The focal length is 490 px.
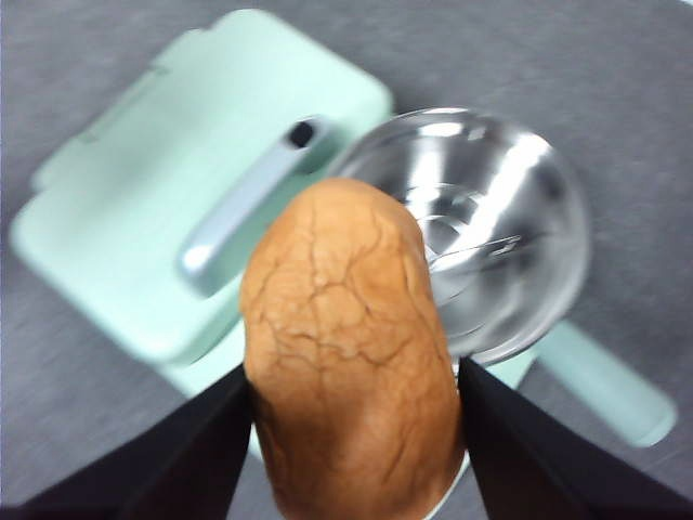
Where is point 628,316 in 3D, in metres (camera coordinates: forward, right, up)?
(0.401, 0.223, -0.048)

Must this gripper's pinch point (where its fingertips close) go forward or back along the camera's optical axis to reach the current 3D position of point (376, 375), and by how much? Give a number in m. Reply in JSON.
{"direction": "back", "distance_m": 0.017}

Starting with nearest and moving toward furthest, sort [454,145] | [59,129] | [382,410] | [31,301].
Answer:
[382,410] → [454,145] → [31,301] → [59,129]

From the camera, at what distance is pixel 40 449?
1.229 ft

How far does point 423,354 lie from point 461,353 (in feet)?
0.54

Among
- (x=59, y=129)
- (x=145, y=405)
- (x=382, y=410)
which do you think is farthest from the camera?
(x=59, y=129)

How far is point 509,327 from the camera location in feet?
0.90

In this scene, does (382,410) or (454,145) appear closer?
(382,410)

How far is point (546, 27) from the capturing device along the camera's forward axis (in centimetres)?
49.5

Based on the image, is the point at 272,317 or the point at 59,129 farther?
the point at 59,129

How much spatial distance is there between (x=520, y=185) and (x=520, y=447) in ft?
0.77

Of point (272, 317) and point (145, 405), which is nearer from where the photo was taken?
point (272, 317)

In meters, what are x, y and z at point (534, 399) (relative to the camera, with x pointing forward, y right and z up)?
(0.383, 0.140, -0.110)

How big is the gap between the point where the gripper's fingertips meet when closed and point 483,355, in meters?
0.15

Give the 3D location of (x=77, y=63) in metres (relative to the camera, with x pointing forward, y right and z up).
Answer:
(0.487, -0.276, 0.194)

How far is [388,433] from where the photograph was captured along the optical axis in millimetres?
103

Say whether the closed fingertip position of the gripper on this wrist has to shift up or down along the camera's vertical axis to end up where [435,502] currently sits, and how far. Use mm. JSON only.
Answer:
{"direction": "down", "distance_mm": 26}

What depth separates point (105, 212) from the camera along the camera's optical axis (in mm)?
339

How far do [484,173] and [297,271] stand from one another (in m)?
0.22

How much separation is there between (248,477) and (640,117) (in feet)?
1.52

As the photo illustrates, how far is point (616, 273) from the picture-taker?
412mm

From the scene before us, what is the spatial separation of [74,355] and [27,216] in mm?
123

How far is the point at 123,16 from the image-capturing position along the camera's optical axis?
50.5cm

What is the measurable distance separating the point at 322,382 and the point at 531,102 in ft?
1.44

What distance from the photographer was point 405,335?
109mm

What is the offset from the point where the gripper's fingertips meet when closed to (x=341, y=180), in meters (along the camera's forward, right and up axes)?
(0.004, -0.005, 0.050)

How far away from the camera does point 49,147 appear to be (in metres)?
0.46
